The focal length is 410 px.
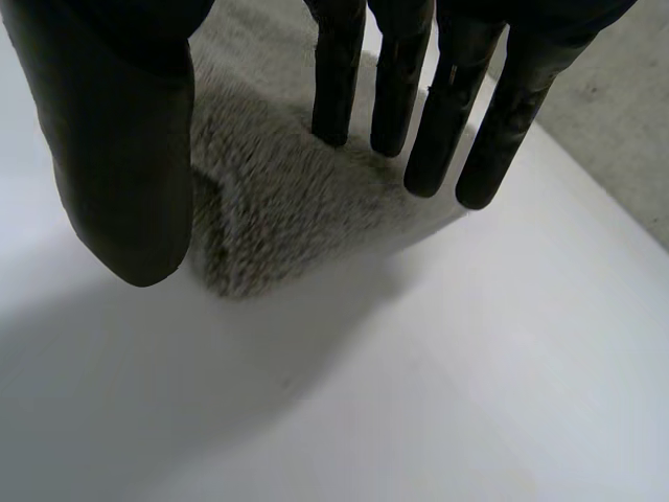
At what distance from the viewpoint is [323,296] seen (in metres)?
0.165

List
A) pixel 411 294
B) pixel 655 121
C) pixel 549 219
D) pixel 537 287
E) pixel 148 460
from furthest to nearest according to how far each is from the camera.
pixel 655 121 > pixel 549 219 > pixel 537 287 > pixel 411 294 > pixel 148 460

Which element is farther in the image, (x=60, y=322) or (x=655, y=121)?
(x=655, y=121)

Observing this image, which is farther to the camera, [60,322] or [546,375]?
[546,375]

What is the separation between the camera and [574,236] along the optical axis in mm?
373

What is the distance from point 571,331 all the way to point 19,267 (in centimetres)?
28.1

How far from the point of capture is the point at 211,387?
120 mm

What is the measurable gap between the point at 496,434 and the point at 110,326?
0.151 m

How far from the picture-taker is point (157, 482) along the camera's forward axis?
3.96 inches

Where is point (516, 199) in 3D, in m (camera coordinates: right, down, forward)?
(0.160, -0.042, 0.354)

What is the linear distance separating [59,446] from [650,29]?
69.4cm

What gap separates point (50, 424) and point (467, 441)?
138 millimetres

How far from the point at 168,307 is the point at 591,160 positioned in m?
0.635

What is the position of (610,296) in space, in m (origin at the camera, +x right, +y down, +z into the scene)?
(0.227, 0.040, 0.331)

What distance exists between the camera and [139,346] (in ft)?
0.386

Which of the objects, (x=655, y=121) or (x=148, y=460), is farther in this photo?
(x=655, y=121)

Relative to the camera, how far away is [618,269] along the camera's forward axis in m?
0.385

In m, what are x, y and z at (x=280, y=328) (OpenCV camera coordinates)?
(-0.018, 0.029, 0.145)

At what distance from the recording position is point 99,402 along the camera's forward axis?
10.4cm

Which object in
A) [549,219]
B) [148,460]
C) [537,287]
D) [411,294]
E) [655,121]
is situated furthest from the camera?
[655,121]

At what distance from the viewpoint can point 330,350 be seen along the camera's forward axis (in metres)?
0.150

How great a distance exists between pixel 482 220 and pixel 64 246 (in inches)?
9.90

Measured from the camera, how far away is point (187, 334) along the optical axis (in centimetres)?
12.6
